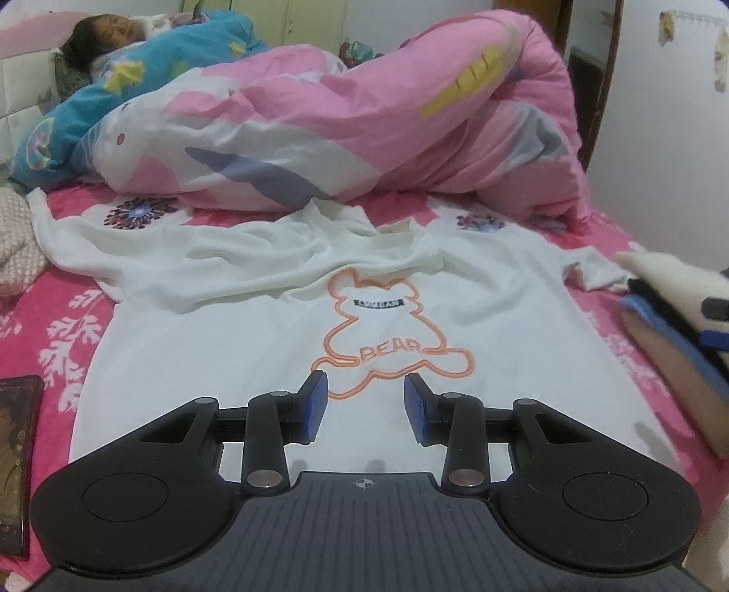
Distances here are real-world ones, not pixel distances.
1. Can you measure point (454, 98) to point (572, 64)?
My estimate is 2.22 meters.
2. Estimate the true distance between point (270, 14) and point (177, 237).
It's about 1.90 meters.
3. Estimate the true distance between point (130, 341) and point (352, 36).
2.31 meters
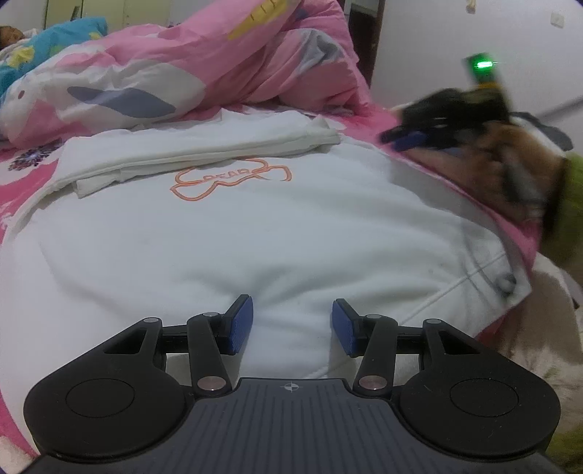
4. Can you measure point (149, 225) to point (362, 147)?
My estimate is 0.34 meters.
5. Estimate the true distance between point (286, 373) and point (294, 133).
It's about 0.32 meters.
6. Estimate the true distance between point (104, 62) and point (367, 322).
0.58 meters
